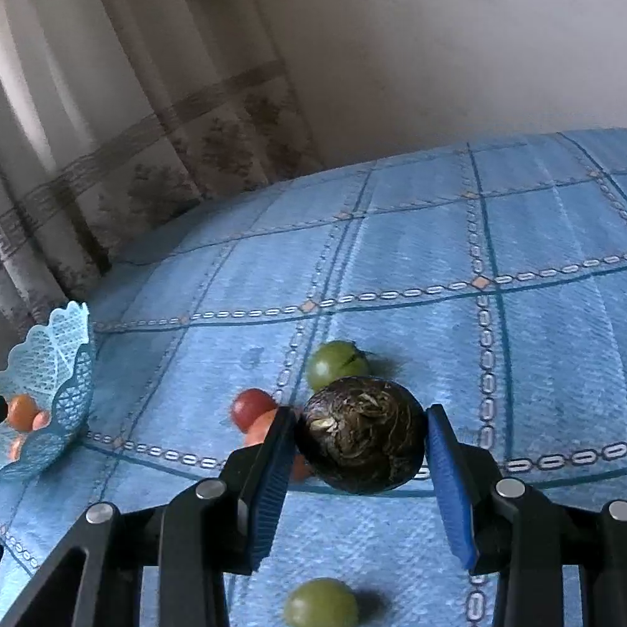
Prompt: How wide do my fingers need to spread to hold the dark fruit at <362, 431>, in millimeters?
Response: ~38 millimetres

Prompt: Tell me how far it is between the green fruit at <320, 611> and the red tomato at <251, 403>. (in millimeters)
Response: ~119 millimetres

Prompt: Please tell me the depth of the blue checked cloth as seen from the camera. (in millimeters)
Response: ~189 millimetres

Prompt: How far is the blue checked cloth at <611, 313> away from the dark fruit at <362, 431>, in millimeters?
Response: ~171 millimetres

